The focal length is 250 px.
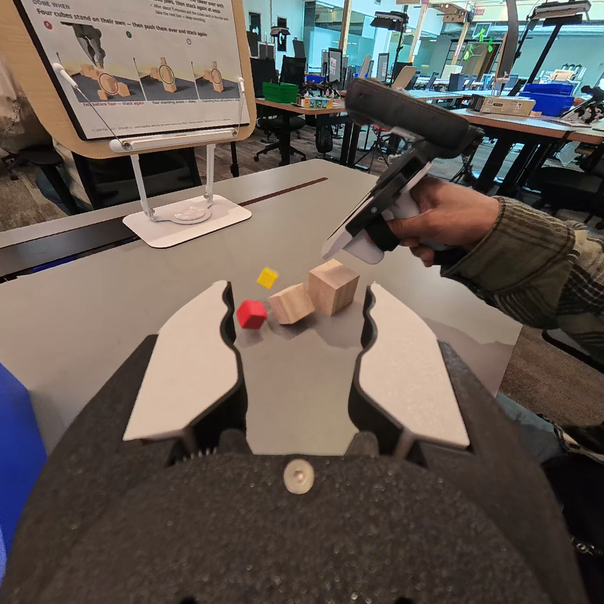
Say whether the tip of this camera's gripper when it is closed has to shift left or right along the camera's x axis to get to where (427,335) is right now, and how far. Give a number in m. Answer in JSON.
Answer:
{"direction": "right", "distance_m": 0.046}

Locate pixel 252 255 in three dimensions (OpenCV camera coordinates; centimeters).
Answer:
(-9.0, -8.3, 45.6)

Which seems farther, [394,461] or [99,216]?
[99,216]

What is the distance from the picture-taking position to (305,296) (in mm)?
330

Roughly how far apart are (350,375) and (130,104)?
480 millimetres

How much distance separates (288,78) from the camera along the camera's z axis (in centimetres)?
376.0

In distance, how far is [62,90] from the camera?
312 millimetres

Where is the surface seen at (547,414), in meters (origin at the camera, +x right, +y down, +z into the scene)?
(1.025, 0.468, 1.058)

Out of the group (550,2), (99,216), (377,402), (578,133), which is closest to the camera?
(377,402)

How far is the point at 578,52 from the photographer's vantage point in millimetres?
3810

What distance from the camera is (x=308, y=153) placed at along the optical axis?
12.267 feet

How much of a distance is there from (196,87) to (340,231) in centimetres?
37.3

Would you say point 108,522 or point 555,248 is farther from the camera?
point 555,248

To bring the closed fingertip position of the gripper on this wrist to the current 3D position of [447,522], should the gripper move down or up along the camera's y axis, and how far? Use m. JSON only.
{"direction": "down", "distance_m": 0.048}

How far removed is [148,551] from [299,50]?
20.808 feet

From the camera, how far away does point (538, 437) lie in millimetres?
398

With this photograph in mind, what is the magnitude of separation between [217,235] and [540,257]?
0.477 m

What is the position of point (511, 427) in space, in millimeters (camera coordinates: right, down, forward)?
(52, 31, 63)

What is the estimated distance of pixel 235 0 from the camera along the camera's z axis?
0.415m

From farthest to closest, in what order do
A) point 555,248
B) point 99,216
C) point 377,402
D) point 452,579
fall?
point 99,216 → point 555,248 → point 377,402 → point 452,579

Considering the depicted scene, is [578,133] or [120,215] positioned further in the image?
[578,133]

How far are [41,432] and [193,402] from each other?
280 mm

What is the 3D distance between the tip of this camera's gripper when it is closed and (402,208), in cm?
18.1

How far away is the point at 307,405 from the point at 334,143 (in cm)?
484.1

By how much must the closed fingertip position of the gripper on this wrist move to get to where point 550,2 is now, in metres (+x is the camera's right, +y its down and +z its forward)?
(1.718, -2.059, 1.604)

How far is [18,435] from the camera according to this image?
190 mm

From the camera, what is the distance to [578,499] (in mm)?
262
